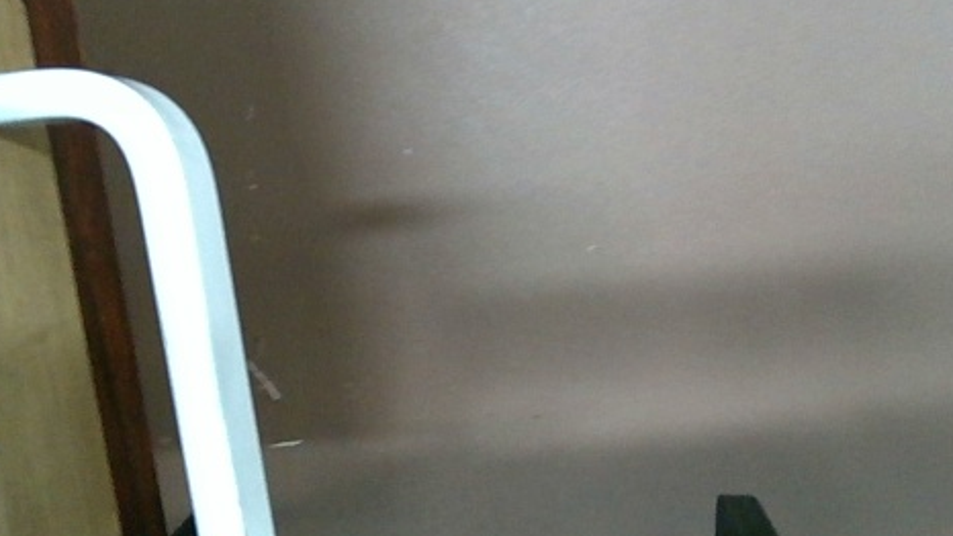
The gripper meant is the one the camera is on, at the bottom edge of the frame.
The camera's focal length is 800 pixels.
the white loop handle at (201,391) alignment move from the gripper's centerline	41 millimetres to the left, 39 millimetres up
